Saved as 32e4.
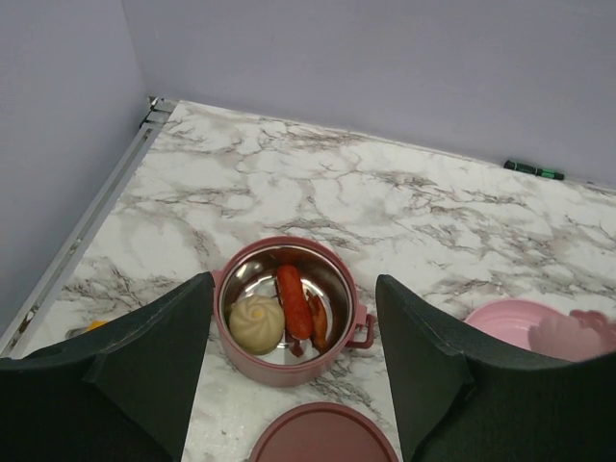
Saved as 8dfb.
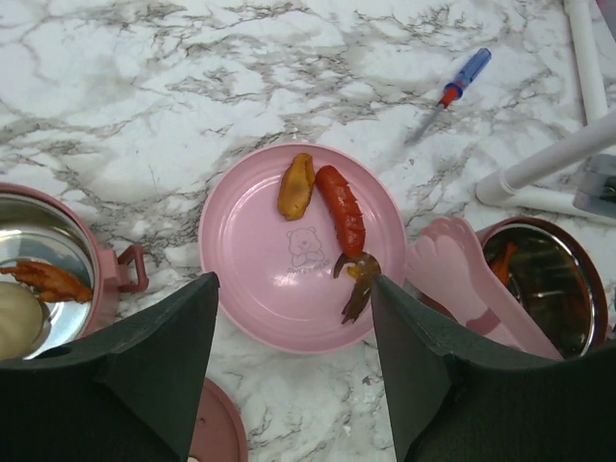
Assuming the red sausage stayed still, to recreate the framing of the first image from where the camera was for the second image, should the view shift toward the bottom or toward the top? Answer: toward the top
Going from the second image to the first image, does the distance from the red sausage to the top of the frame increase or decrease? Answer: increase
